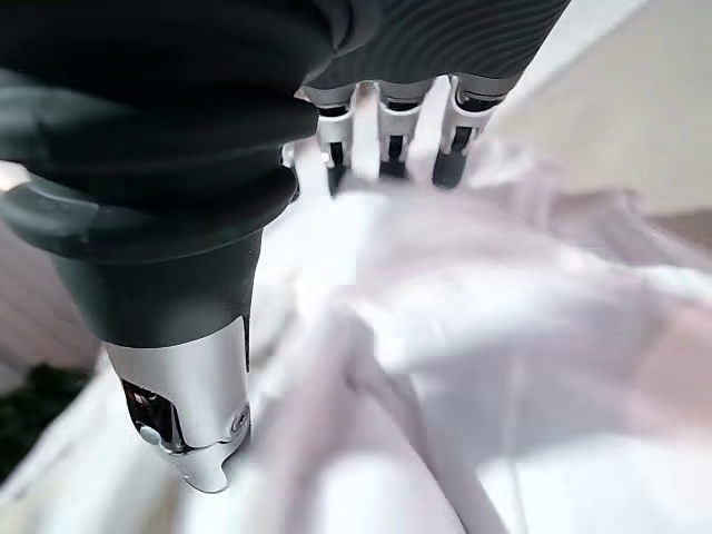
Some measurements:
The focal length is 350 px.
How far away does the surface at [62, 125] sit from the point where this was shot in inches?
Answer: 1.6 in
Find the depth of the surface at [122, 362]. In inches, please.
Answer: 2.7 in
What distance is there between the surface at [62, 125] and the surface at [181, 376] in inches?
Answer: 1.9 in
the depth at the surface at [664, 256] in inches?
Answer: 6.7 in
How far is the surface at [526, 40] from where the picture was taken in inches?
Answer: 3.3 in
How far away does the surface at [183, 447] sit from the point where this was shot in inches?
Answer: 3.2 in
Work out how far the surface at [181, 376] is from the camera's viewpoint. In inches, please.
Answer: 2.8 in
